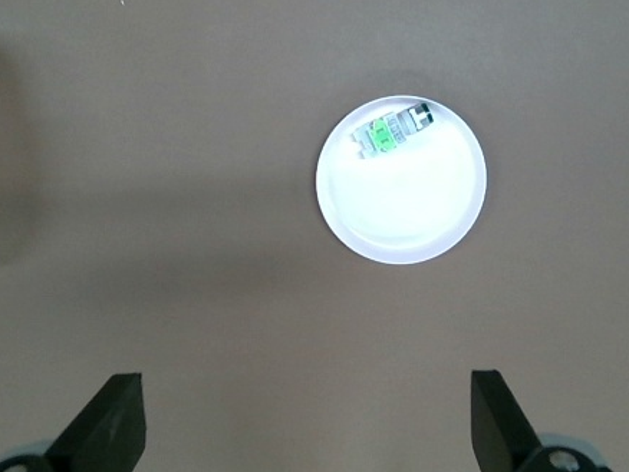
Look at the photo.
the pink plate measured width (millimeters): 187
camera range to the pink plate (millimeters): 623
